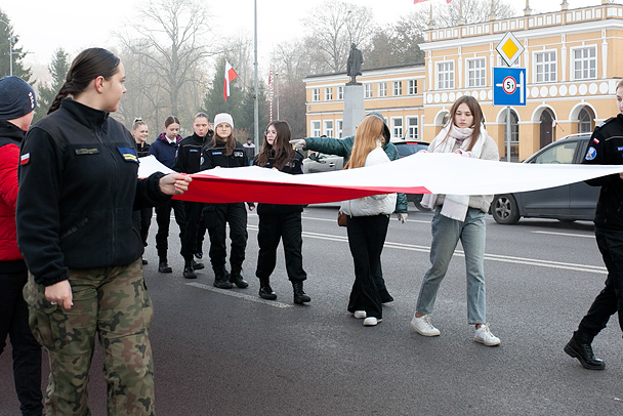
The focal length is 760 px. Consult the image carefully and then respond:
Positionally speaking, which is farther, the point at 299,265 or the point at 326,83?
the point at 326,83

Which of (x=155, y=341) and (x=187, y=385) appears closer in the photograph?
(x=187, y=385)

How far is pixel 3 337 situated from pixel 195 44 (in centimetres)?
7555

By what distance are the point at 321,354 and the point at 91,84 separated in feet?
11.2

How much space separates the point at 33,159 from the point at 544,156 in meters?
13.9

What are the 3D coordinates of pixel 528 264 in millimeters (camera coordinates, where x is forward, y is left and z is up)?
(10359, -2946, -771)

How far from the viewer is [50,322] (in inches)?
139

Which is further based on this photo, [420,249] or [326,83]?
[326,83]

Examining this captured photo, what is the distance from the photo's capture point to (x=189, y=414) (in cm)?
497

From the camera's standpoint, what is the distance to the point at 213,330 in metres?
7.16

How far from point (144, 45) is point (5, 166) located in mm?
74490

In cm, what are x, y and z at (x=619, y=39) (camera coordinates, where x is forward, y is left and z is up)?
(5283, -2162, 1183)

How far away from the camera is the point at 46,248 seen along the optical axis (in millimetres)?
3403

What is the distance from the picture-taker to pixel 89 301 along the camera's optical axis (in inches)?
139

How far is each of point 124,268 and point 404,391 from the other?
244 centimetres

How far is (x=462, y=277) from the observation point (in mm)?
9544

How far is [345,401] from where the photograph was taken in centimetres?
514

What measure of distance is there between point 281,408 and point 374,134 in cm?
311

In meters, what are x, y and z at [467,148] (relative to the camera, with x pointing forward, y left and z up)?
(6.44, -1.33, 0.51)

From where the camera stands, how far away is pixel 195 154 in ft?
32.6

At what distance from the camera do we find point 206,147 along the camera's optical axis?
9847 mm

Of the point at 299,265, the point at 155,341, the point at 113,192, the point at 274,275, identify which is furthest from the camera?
the point at 274,275

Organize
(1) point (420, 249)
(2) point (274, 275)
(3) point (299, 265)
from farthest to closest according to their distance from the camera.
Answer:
1. (1) point (420, 249)
2. (2) point (274, 275)
3. (3) point (299, 265)
